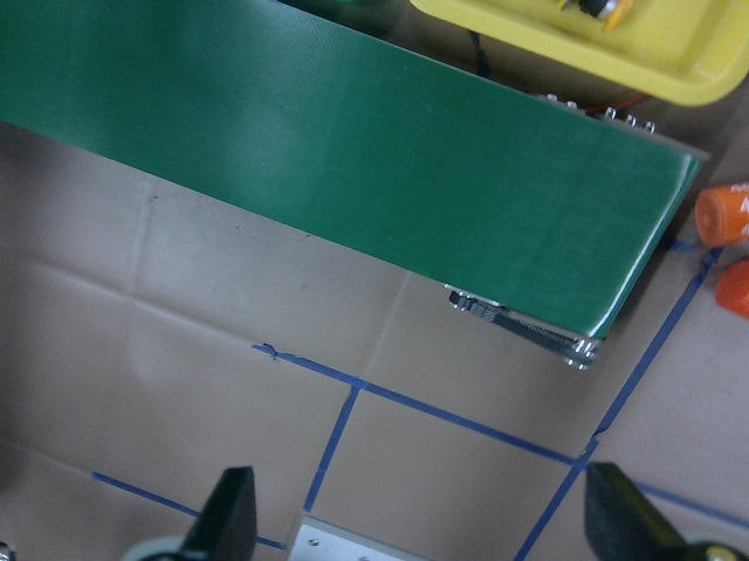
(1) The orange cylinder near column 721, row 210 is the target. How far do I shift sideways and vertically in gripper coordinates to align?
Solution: Right: 24.5 cm; up: 8.2 cm.
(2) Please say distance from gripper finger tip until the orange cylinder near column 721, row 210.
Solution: Roughly 36.5 cm.
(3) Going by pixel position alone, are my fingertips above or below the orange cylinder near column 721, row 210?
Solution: Below.
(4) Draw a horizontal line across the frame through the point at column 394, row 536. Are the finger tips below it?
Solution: No.
